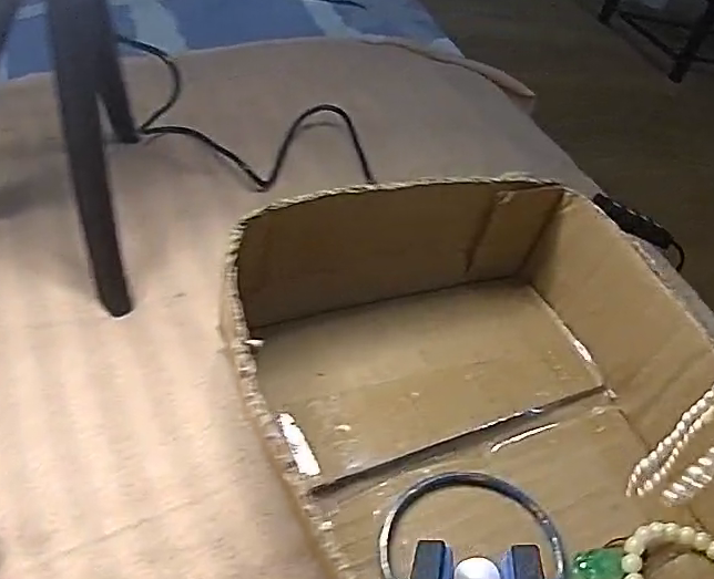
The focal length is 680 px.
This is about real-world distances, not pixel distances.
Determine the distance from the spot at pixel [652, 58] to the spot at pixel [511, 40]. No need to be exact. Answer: 48 cm
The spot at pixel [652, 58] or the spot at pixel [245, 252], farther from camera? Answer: the spot at pixel [652, 58]
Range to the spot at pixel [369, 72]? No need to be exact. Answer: 50 cm
